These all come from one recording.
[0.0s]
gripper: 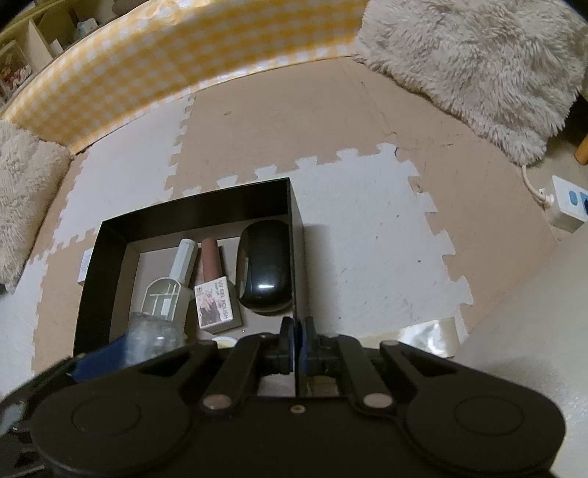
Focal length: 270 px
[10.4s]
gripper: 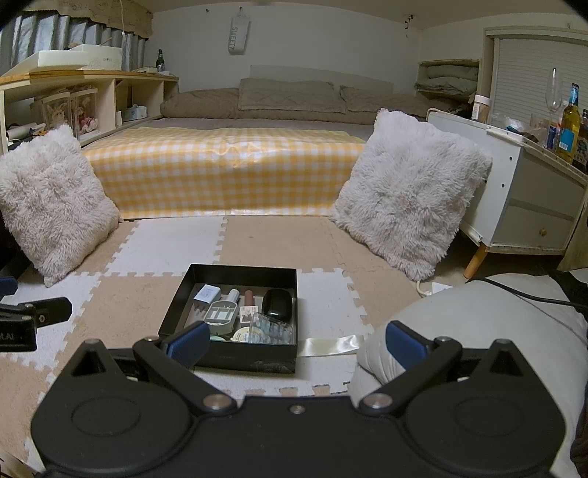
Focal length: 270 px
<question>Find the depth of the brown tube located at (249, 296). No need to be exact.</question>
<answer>49 centimetres</answer>
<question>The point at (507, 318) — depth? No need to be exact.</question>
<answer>28 centimetres</answer>
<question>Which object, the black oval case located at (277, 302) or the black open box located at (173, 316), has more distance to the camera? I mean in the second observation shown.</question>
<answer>the black oval case</answer>
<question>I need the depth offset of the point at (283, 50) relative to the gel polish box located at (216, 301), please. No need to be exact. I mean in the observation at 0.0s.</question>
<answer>19 centimetres</answer>
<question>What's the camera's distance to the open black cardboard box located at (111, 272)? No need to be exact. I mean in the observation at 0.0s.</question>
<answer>23 centimetres</answer>
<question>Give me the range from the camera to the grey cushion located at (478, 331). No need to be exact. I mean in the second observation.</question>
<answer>27 centimetres</answer>
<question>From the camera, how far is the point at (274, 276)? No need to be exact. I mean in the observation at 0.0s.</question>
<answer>21 centimetres</answer>
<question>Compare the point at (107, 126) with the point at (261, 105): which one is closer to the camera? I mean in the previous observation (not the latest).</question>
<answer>the point at (261, 105)</answer>
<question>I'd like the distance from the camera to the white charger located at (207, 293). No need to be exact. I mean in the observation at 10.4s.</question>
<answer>48 centimetres</answer>
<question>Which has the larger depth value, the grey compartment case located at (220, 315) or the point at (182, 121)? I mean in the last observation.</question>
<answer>the point at (182, 121)</answer>
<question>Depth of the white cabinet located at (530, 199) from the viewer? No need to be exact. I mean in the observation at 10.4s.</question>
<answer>45 centimetres</answer>
